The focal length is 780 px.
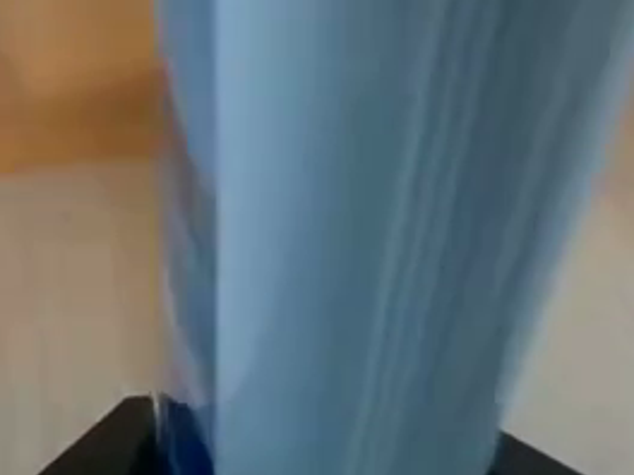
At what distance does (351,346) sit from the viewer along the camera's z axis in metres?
0.06

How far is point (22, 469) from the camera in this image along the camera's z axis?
0.333 feet

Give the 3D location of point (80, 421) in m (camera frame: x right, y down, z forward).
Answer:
(-0.034, 0.026, 0.107)

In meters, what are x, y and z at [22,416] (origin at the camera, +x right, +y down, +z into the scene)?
(-0.043, 0.026, 0.107)

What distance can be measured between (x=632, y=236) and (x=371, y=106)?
0.281 ft

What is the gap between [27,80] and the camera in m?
0.13

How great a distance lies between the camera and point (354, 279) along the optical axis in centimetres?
5.3

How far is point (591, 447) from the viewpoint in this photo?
0.320 ft

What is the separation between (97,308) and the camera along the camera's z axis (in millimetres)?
122

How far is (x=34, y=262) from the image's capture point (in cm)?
12.9

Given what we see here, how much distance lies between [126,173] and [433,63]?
0.346 feet

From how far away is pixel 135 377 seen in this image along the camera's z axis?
112 mm

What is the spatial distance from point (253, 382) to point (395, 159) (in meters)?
0.02

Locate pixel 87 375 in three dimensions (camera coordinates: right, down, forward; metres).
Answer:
(-0.034, 0.021, 0.113)

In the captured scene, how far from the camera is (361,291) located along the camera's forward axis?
0.175 feet
